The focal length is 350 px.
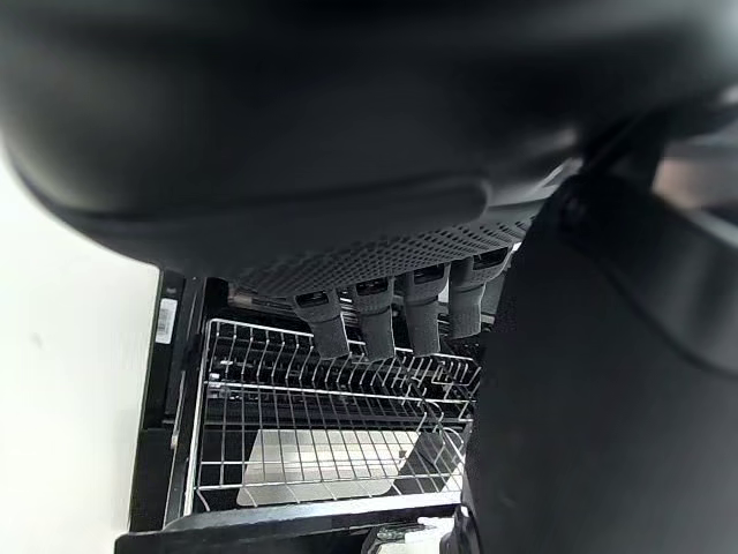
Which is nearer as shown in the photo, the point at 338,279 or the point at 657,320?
the point at 657,320

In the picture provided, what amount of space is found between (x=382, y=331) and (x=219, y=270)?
4.06 inches

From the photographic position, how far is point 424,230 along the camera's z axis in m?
0.073

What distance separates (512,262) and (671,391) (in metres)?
0.039

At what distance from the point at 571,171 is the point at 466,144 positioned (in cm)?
2.1

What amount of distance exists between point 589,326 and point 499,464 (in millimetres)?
37

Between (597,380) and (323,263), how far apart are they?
59mm

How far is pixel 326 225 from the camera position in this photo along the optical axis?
0.227ft

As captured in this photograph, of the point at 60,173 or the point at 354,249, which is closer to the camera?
the point at 60,173

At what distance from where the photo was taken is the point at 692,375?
5.0 centimetres

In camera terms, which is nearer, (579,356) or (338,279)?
(579,356)

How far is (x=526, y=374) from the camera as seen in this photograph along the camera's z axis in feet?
0.238

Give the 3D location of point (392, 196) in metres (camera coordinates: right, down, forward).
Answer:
(0.001, -0.018, 0.065)

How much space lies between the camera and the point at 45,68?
0.134 ft

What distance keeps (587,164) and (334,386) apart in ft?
1.947

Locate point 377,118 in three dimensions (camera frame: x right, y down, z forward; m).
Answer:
(-0.001, -0.027, 0.054)

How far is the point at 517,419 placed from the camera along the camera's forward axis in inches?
2.89

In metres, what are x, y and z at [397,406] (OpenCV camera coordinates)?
(0.021, 0.206, 0.619)

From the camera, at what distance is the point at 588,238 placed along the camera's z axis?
0.061 meters

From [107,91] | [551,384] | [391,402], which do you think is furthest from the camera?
[391,402]

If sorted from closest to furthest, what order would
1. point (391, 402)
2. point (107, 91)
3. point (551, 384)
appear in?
point (107, 91) < point (551, 384) < point (391, 402)

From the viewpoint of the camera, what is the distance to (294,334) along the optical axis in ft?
1.696

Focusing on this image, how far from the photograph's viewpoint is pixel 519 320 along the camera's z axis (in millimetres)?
76
